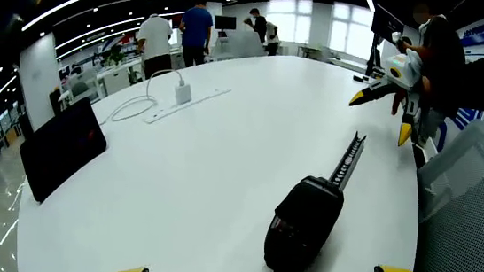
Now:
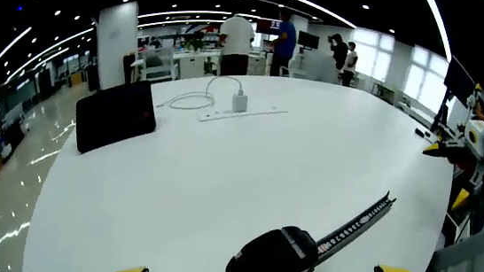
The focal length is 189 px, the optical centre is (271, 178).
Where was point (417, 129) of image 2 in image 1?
[355, 77]
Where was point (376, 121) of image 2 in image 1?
[315, 79]
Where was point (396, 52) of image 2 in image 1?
[316, 13]
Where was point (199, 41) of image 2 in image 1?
[118, 54]
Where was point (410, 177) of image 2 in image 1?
[367, 118]
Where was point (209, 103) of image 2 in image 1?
[152, 103]
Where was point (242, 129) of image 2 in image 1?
[195, 117]
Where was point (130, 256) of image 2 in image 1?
out of view
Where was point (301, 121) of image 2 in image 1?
[248, 95]
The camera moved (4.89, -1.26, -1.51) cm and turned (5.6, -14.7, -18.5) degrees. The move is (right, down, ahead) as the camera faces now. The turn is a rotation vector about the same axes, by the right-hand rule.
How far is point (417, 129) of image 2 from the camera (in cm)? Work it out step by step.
In image 1: (355, 77)
Lens distortion: too large to triangulate
Estimated depth ≈ 85.8 cm
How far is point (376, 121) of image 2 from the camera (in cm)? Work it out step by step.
In image 1: (315, 79)
Lens distortion: too large to triangulate
Estimated depth ≈ 77.5 cm
